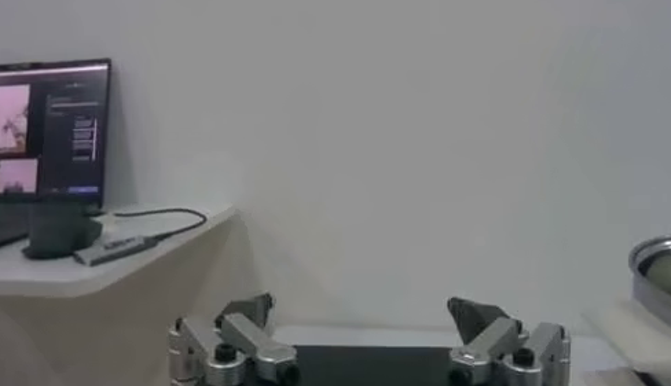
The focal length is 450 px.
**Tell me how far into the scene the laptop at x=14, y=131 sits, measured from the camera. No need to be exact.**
0.77 meters.

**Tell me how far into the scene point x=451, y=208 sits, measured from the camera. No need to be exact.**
0.69 meters.

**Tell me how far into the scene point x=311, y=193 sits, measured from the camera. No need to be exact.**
0.73 meters.

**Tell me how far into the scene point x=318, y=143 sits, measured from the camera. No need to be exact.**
0.72 meters.

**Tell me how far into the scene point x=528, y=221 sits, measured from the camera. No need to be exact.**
0.67 meters.

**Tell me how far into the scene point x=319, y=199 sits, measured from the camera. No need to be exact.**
0.73 meters.

